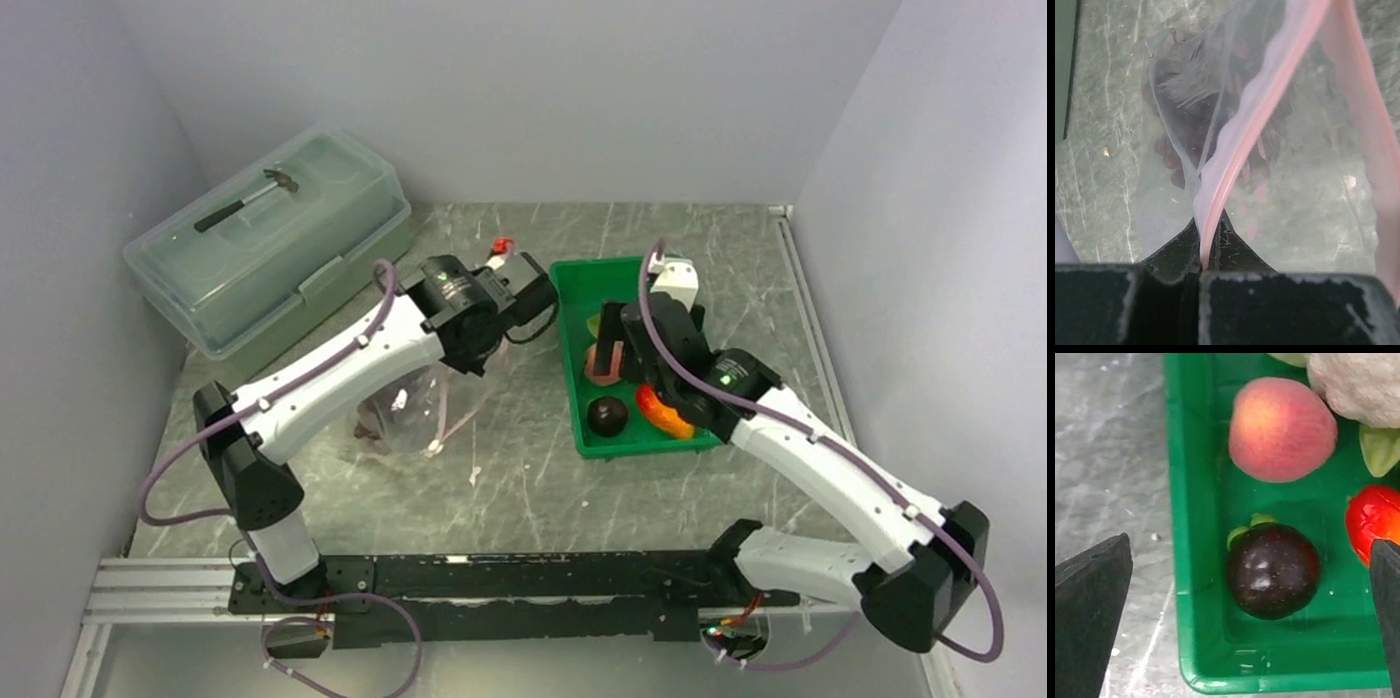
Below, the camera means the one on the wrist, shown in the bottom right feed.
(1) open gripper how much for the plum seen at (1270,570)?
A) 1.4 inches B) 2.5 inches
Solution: B)
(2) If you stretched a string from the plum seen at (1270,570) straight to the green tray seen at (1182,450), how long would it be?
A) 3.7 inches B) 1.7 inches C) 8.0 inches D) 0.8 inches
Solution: A)
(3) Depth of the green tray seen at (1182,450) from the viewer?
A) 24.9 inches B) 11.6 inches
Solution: B)
